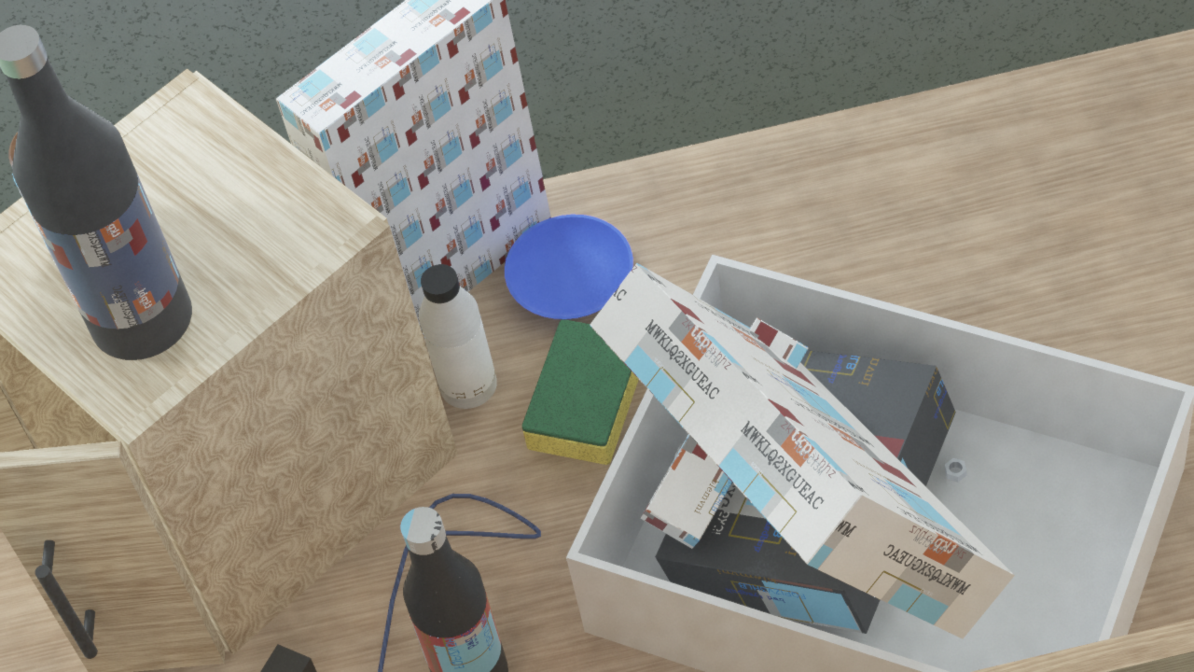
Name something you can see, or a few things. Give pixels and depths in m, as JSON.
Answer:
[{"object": "box", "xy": [429, 134], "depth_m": 2.016}, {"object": "bottle", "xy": [91, 210], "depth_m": 1.655}]

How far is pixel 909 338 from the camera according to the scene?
2.005 meters

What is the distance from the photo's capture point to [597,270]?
2.185 metres

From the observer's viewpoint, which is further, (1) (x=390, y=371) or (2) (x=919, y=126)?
(2) (x=919, y=126)

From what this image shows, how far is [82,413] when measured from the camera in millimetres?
2070

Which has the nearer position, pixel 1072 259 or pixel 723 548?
pixel 723 548

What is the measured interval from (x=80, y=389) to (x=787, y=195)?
0.707 meters

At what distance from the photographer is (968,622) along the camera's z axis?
178.1 centimetres

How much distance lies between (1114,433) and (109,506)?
79.2cm

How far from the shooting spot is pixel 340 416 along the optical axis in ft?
6.337

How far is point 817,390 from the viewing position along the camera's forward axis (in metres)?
1.919

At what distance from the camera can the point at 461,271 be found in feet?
7.100

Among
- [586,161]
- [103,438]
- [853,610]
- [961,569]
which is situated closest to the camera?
[961,569]

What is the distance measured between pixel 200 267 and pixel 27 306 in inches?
5.11

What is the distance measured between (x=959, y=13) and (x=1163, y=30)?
245 millimetres

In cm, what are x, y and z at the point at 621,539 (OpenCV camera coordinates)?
(2.0, 16.3, 199.0)

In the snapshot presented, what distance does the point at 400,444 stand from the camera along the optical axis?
2.021 metres

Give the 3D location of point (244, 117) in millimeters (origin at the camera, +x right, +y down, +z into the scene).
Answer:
(-270, -168, 1914)
